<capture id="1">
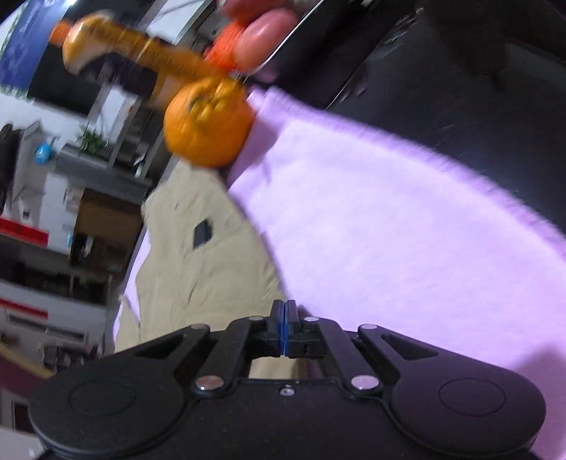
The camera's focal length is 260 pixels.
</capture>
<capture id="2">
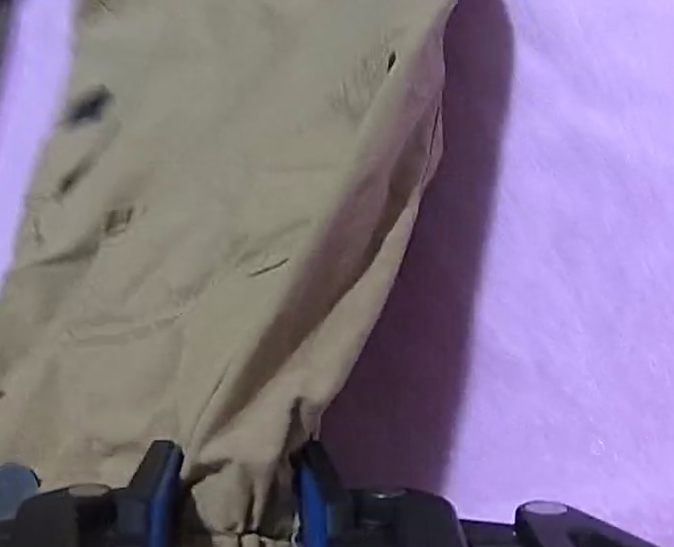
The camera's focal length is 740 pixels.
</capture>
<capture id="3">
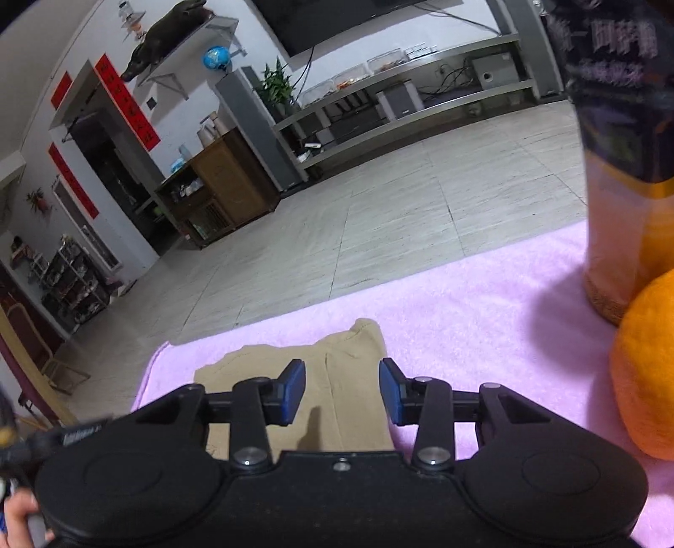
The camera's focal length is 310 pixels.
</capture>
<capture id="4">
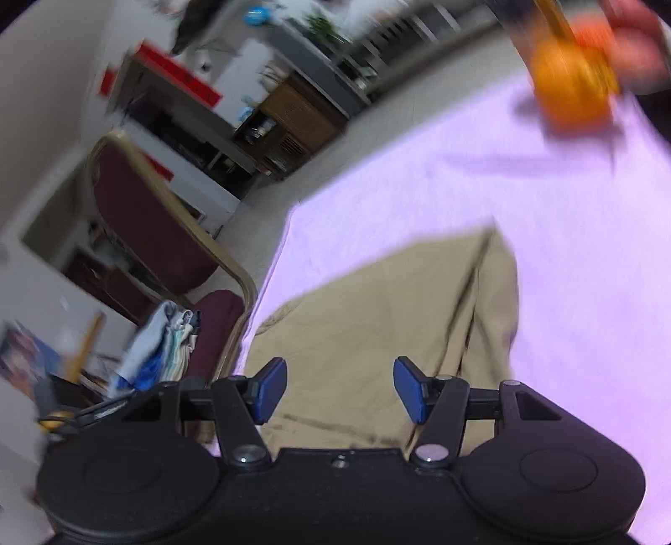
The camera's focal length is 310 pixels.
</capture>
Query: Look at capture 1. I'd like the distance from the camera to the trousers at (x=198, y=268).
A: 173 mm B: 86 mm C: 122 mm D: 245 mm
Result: D
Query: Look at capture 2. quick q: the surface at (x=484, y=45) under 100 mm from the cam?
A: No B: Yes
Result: A
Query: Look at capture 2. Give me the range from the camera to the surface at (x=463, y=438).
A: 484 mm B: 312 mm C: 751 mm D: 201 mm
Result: D
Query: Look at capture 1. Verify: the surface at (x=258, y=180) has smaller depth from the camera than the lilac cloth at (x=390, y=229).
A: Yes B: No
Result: B
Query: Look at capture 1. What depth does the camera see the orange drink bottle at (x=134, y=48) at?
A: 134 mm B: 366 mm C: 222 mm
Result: C
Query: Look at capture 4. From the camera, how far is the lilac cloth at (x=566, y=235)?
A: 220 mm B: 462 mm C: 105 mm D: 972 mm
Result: A
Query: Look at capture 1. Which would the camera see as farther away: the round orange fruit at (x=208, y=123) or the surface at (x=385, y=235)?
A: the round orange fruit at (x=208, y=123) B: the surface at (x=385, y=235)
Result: A
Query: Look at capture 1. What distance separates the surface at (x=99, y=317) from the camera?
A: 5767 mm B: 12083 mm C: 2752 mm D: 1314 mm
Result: C
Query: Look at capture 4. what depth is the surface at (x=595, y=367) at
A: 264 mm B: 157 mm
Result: B
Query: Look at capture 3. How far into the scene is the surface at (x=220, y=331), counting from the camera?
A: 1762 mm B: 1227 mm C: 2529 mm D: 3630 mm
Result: B
